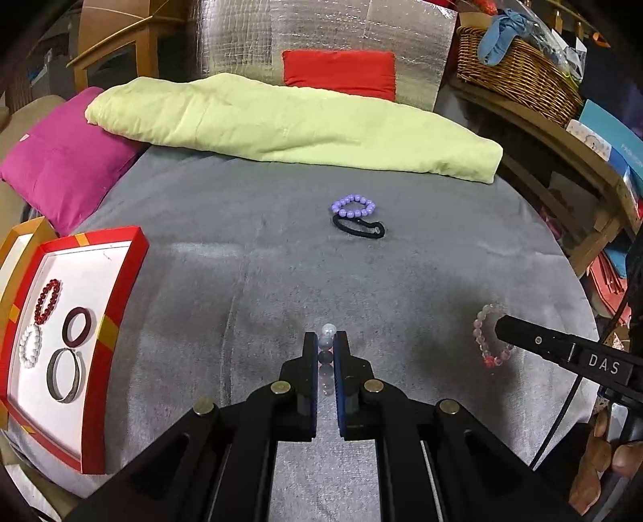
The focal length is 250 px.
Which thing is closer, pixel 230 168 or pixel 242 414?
pixel 242 414

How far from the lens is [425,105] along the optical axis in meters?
0.757

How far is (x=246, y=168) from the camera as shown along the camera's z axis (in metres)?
0.372

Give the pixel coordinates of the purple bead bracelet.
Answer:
[354, 207]

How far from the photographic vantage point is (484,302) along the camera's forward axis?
0.779ft

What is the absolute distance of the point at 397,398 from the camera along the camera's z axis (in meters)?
0.071

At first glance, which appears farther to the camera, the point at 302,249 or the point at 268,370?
the point at 302,249

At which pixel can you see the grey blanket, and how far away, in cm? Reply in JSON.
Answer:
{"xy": [402, 273], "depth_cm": 25.2}

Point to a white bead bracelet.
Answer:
(31,344)

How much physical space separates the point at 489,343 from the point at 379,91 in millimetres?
869

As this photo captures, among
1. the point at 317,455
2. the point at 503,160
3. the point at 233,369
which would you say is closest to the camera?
the point at 317,455

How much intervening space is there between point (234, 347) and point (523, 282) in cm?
37.8

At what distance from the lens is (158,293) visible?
0.691ft

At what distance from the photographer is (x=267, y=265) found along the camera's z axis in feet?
0.814

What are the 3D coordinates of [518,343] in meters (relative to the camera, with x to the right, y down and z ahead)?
(0.138, 0.047, 0.127)

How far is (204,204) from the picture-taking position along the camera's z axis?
303 mm

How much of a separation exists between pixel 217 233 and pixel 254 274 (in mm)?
81

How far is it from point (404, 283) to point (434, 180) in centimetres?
28.7

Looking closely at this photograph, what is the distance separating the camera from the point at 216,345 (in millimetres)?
186

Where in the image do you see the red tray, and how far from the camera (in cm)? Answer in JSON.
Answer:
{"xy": [121, 281], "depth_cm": 18.5}

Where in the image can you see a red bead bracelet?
(48,299)

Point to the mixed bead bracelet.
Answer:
[328, 341]

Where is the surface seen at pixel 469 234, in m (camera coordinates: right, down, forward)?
(0.222, -0.062, 0.318)
